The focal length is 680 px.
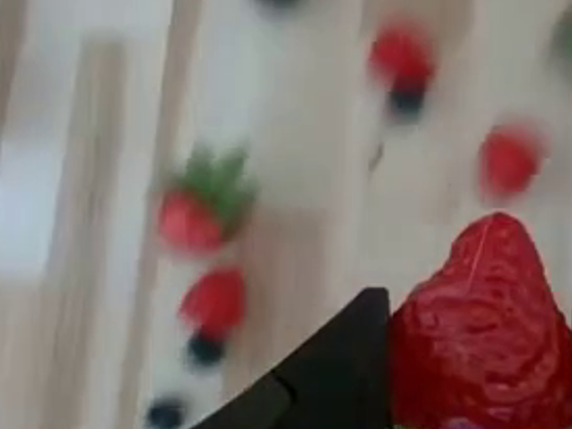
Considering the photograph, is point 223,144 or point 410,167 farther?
point 223,144

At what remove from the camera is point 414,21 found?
0.28 meters

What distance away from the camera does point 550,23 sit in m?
0.26

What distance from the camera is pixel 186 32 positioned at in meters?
0.31

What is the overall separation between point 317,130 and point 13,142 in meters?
0.14

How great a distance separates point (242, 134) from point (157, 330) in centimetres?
9.0

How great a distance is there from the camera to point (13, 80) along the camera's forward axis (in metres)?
0.34

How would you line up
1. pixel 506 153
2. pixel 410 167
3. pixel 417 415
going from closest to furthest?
pixel 417 415 < pixel 506 153 < pixel 410 167

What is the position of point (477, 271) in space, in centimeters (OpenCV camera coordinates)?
(2.9, 0.9, 9.8)

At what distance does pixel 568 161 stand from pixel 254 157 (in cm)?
13.0

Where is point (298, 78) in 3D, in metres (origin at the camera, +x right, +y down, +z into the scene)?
(0.006, -0.058, 0.292)

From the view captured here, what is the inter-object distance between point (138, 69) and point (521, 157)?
0.577 feet

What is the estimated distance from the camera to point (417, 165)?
10.57 inches

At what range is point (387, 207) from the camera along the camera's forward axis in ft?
0.89

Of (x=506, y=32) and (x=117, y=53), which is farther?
(x=117, y=53)

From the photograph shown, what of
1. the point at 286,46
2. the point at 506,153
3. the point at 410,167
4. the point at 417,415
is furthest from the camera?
the point at 286,46

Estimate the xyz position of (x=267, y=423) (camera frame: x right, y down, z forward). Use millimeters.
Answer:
(-1, 20, 65)

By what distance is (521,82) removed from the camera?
25.8 centimetres

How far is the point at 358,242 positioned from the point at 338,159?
0.118 ft

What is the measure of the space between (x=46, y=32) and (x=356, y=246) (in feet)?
0.59

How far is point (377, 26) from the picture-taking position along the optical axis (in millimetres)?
282

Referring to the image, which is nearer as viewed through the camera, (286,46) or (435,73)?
(435,73)

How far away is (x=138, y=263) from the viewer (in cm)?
30.6
